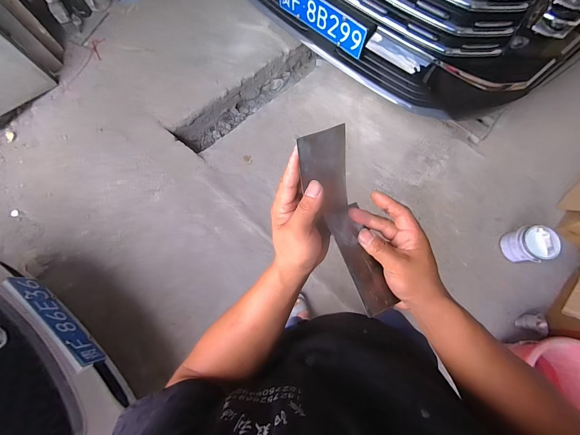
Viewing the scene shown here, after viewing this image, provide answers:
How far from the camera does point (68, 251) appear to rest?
1.443 meters

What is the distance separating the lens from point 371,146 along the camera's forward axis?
154.0cm

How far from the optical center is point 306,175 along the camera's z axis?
287 mm

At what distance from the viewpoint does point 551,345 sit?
1.066 metres

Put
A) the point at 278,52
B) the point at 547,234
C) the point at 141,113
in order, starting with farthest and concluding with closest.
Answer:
1. the point at 278,52
2. the point at 141,113
3. the point at 547,234

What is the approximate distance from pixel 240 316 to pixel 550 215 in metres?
1.922

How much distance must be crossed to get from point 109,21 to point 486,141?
2462 millimetres

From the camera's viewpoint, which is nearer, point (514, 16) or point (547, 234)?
point (514, 16)

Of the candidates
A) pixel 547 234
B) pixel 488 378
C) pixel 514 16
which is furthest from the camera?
pixel 547 234

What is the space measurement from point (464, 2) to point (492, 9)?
0.085 m

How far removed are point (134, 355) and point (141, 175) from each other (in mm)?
901

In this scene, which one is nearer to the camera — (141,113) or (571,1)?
(571,1)

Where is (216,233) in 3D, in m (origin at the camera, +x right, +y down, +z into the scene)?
(-0.374, 0.081, 1.391)

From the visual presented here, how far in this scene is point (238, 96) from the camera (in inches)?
69.72

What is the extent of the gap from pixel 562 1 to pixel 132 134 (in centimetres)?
188.6

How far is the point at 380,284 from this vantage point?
0.322 metres

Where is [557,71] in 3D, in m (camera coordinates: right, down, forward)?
(1.040, -0.570, 1.061)

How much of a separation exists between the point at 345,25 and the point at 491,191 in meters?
1.151

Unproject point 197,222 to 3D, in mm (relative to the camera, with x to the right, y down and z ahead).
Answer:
(-492, 25, 1452)

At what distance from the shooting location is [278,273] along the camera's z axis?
32.1cm

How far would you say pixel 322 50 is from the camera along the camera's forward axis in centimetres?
131.5

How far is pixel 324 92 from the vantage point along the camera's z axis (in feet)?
5.378

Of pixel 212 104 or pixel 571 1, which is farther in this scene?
pixel 212 104
